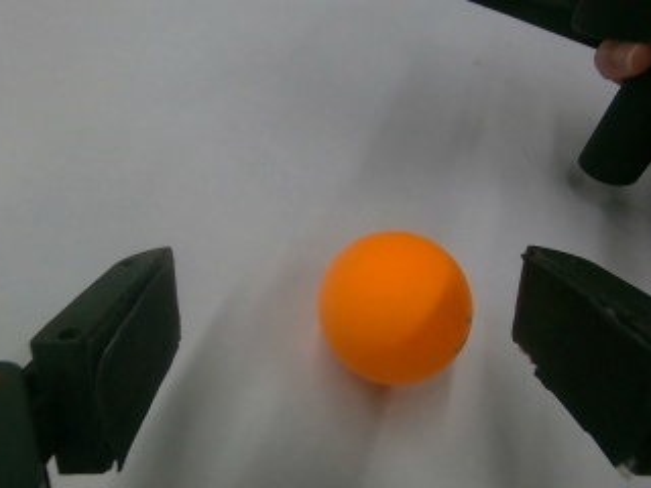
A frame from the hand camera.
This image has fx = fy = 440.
### Quick one: is the orange ball under 0.72 inches wide? (Y/N)
N

